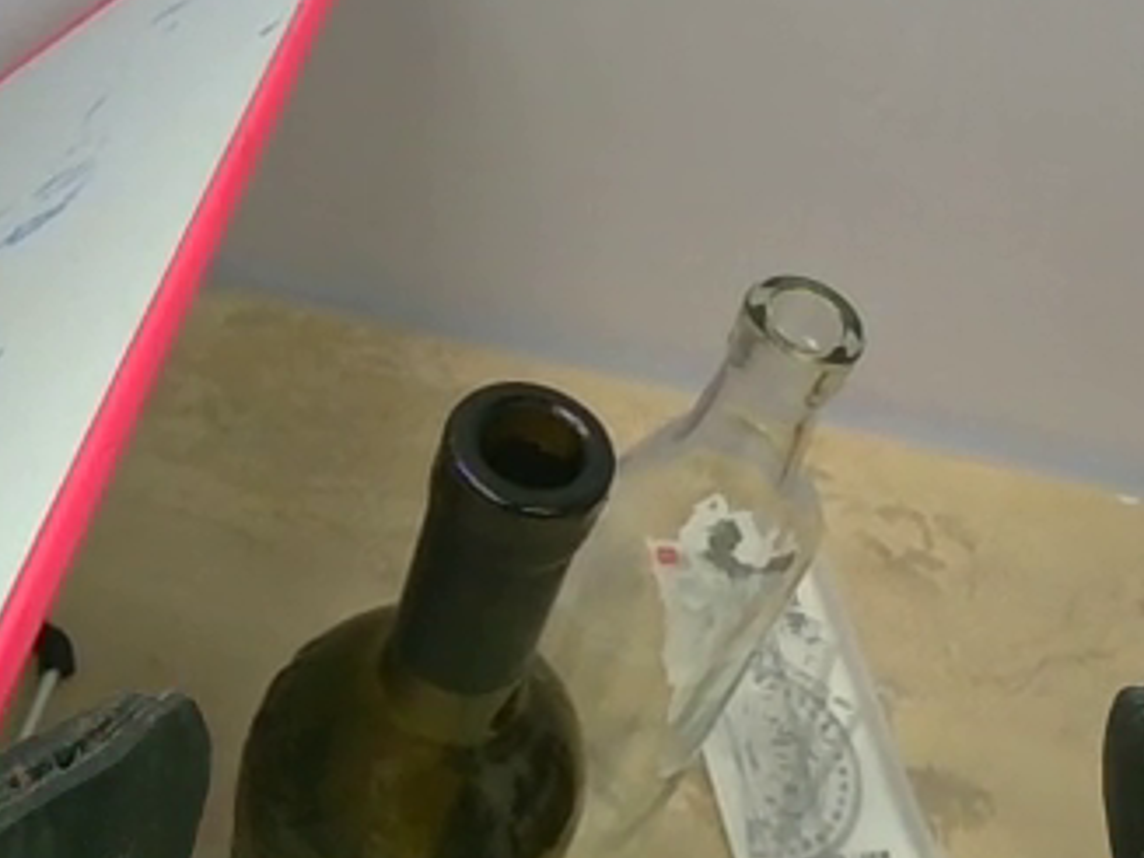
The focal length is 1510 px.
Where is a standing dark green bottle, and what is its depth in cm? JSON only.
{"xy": [390, 842], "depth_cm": 30.5}
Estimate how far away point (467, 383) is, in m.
0.649
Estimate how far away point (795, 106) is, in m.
0.571
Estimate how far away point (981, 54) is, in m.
0.551
